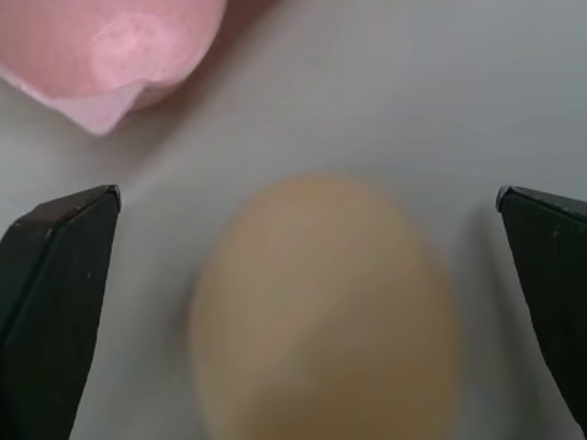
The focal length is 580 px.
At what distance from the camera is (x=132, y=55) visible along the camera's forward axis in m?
0.116

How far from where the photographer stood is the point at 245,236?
10.5 centimetres

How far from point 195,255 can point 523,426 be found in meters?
0.060

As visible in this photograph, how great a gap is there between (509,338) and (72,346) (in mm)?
69

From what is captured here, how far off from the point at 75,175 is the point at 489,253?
0.080 m

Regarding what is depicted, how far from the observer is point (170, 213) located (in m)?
0.109

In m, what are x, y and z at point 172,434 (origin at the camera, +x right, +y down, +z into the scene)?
(-0.019, 0.033, 0.090)

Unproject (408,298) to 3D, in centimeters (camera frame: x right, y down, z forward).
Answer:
(1.8, 1.2, 9.3)

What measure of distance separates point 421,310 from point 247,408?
0.031m

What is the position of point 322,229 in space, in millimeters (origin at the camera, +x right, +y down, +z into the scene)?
(5, 2, 100)

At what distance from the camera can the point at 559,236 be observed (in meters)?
0.087

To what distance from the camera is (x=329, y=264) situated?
0.307 feet

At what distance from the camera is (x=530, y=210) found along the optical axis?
0.095m

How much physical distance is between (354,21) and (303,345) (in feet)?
0.245

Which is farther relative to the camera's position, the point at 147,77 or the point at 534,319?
the point at 147,77

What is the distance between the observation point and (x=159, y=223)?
109 millimetres

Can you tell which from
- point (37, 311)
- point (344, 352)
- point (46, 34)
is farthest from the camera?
point (46, 34)

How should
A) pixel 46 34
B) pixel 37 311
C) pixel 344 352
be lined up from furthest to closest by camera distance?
1. pixel 46 34
2. pixel 344 352
3. pixel 37 311

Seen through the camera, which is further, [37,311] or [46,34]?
[46,34]

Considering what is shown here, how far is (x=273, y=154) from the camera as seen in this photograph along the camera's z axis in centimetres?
11.4

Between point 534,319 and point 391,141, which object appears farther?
point 391,141

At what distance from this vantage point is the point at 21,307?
0.207 ft
